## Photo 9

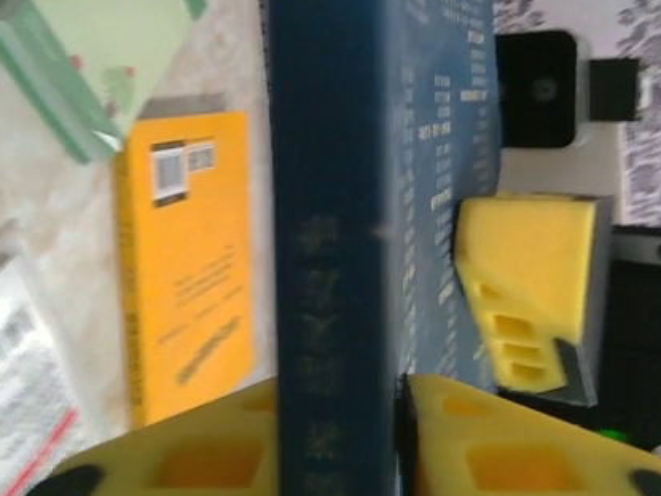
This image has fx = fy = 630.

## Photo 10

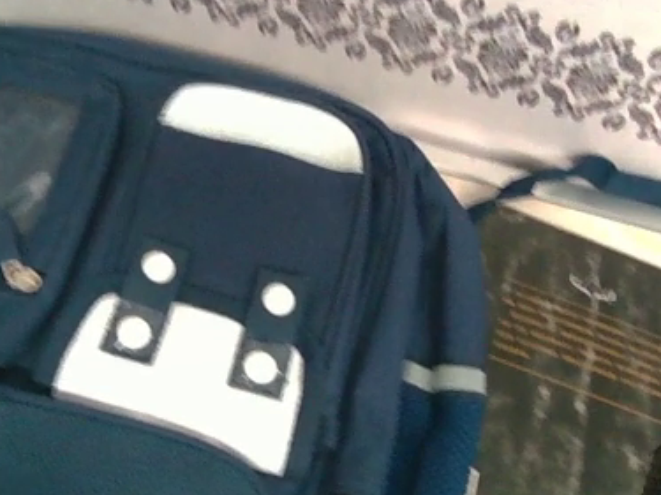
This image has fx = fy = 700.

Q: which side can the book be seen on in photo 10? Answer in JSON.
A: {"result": "right"}
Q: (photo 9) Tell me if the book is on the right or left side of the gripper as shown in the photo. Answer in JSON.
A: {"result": "left"}
